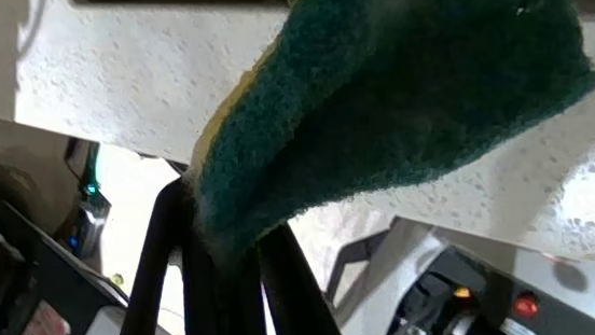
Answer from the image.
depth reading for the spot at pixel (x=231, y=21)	16 in
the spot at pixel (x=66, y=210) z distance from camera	78 in
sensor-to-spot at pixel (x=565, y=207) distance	13 in
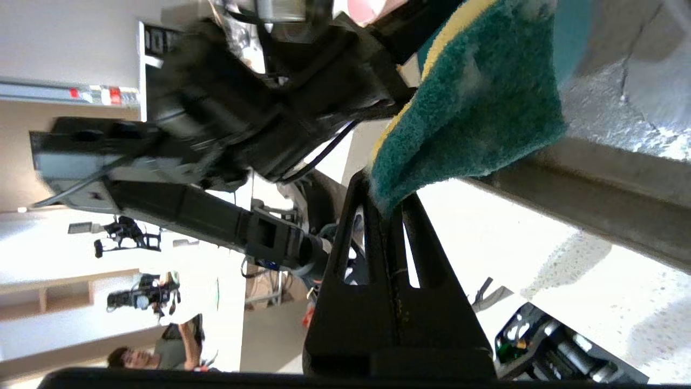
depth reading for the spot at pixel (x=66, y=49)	49 in
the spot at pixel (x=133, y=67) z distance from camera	52 in
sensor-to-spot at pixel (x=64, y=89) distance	51 in
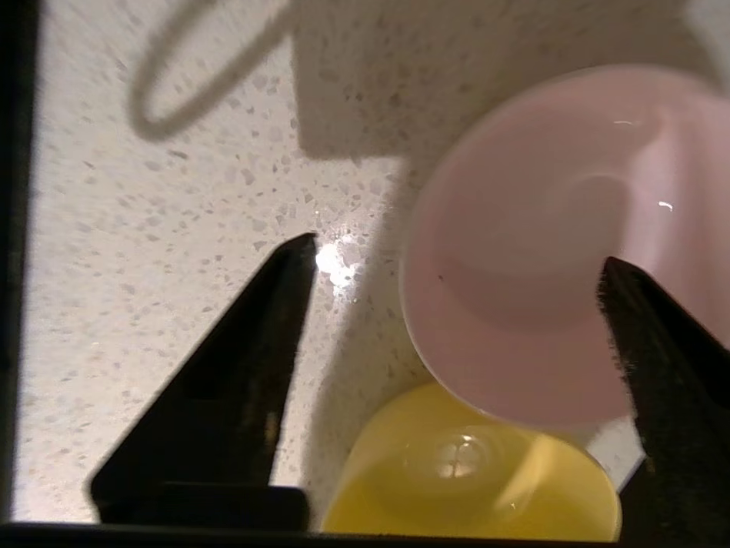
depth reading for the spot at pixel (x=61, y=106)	7 in
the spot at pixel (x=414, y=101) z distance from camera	7 in
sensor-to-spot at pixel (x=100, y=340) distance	8 in
